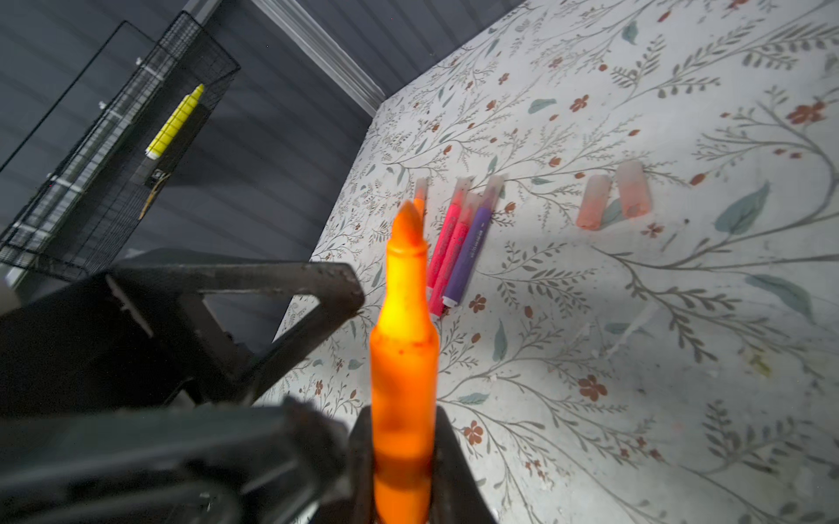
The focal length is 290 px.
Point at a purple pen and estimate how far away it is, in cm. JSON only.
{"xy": [476, 237], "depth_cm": 28.6}
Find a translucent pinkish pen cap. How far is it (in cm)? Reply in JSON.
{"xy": [496, 180], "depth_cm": 30.1}
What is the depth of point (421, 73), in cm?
67.1
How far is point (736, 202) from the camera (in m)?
0.164
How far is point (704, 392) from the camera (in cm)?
14.3
